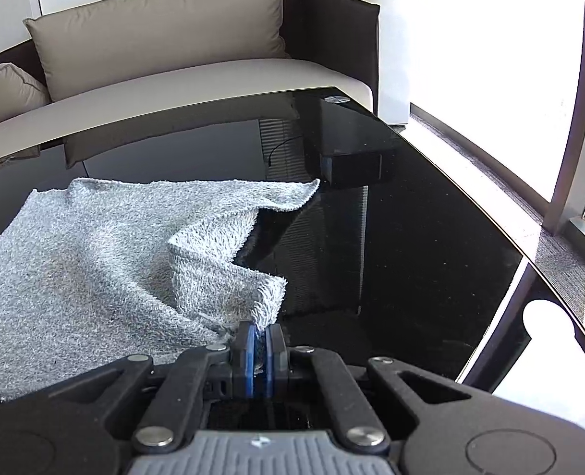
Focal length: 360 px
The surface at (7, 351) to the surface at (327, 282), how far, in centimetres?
20.1 centimetres
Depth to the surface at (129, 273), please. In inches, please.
7.7 inches
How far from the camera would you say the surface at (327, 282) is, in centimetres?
20.9 centimetres
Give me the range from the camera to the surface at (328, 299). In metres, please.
0.197 metres
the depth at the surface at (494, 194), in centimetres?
115.6 centimetres
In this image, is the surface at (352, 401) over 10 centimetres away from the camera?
no
